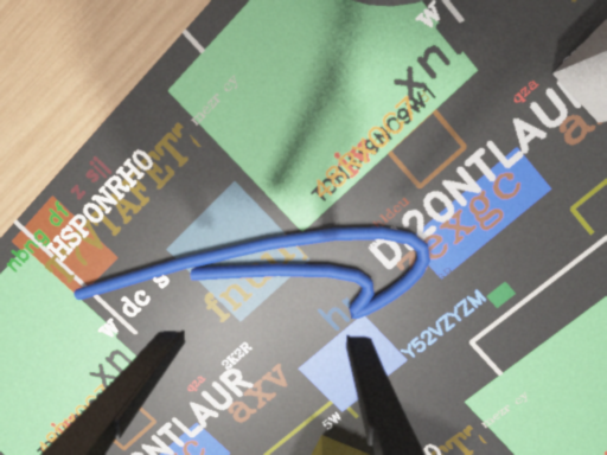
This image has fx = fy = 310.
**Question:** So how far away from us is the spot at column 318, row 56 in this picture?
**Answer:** 13.7 centimetres

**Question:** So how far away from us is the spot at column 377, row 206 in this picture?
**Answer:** 14.8 centimetres

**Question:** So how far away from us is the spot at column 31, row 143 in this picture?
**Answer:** 15.0 centimetres

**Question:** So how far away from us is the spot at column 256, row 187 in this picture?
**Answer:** 14.8 centimetres

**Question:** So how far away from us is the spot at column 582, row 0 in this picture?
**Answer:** 13.1 centimetres

